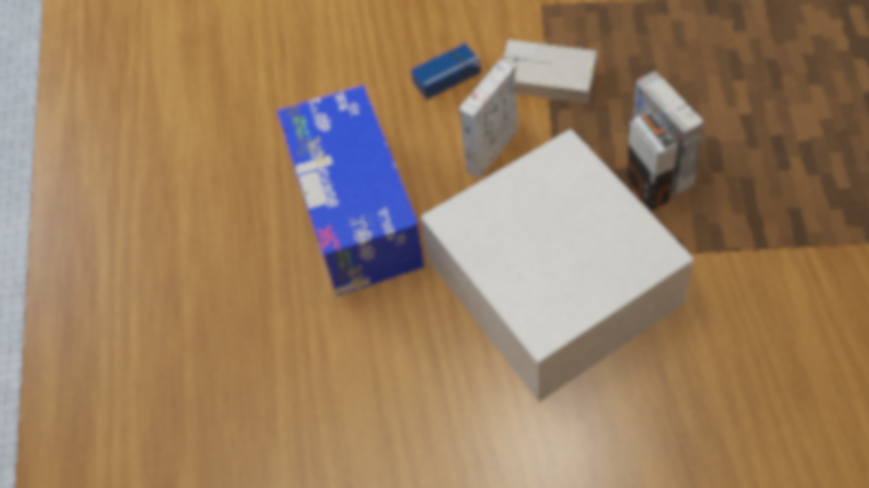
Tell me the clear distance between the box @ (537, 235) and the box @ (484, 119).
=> 1.8 inches.
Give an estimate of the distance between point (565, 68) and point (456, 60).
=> 4.0 inches.
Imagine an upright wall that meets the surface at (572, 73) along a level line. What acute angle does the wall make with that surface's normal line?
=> 0°.
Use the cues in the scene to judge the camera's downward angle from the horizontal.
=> 57°.
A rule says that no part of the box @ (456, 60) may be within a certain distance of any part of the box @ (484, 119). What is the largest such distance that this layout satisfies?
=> 2.5 inches.
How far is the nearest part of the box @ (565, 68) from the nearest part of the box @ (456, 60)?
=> 0.8 inches.
